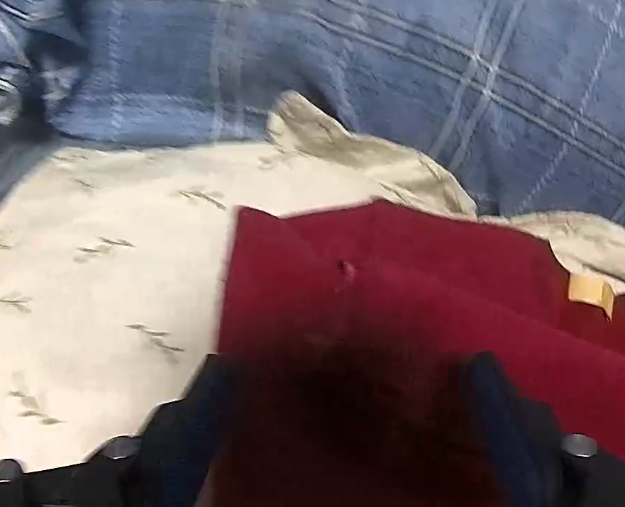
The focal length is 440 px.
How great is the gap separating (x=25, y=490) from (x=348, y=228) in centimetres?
16.3

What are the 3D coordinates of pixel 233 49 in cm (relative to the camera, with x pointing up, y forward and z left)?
(11.6, 22.8, 4.7)

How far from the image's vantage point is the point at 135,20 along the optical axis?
22.1 centimetres

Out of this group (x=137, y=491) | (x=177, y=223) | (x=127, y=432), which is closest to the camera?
(x=137, y=491)

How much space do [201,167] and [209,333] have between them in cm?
9.3

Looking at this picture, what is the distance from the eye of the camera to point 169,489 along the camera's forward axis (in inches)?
2.82

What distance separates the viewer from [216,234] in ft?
0.630

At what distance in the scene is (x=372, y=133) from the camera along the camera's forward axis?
248 millimetres

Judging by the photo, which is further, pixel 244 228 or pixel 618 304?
pixel 618 304

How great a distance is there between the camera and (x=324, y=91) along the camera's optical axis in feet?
0.770

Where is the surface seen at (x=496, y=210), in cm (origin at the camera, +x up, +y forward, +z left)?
(2.8, 27.4, -12.3)

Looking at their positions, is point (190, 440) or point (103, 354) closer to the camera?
point (190, 440)

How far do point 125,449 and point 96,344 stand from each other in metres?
0.088

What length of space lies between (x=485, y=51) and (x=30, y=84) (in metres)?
0.277

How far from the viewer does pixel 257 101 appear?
0.815ft

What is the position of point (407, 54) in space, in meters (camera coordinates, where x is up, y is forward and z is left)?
(0.111, 0.220, -0.051)

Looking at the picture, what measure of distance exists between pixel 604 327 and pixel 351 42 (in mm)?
228

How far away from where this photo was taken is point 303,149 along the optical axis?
24.4cm

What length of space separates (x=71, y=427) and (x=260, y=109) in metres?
0.200

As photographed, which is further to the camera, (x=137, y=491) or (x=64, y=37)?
(x=64, y=37)

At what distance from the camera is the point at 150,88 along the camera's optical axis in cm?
25.2

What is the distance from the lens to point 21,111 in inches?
8.69

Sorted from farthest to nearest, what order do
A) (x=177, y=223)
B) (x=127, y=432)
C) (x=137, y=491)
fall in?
(x=177, y=223)
(x=127, y=432)
(x=137, y=491)
